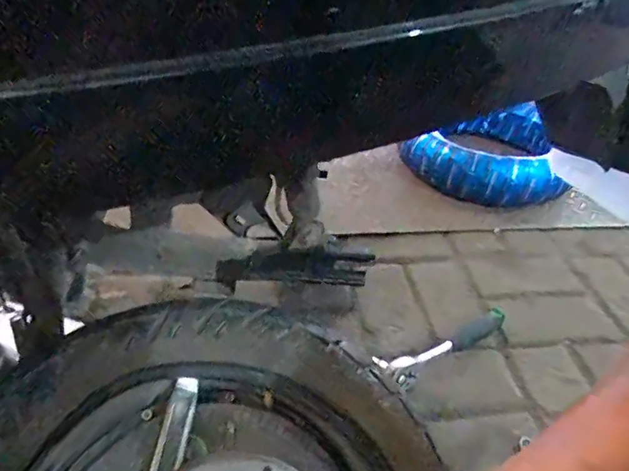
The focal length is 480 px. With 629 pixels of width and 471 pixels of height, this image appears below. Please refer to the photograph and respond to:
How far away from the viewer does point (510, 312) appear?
82.5 cm

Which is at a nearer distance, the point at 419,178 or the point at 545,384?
the point at 545,384

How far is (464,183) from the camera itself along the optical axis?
1076 mm

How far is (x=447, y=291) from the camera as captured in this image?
868mm

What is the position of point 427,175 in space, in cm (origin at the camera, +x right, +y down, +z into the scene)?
(25.6, -13.6, 109.1)

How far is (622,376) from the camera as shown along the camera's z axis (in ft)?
2.37

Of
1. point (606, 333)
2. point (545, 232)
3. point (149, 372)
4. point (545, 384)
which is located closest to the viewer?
point (149, 372)

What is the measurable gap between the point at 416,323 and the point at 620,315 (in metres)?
0.37

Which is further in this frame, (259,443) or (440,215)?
(440,215)

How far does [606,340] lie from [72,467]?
78.3cm

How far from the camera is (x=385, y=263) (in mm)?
914

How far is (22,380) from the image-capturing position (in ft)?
1.22

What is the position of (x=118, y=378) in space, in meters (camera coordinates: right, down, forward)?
(-0.164, 0.119, 0.401)

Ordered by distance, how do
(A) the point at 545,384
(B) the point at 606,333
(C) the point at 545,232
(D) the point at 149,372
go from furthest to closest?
1. (C) the point at 545,232
2. (B) the point at 606,333
3. (A) the point at 545,384
4. (D) the point at 149,372

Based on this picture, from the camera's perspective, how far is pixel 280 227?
0.44 meters

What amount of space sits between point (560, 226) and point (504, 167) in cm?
19.7

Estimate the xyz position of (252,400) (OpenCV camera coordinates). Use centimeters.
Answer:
(-5.6, 14.8, 43.0)

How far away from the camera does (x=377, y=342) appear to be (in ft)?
2.57

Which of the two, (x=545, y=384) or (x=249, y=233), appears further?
(x=545, y=384)

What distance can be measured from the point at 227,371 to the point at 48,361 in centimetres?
14.1

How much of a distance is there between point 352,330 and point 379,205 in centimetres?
35.9

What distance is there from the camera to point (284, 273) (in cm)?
46.4

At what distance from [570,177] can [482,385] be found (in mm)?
322
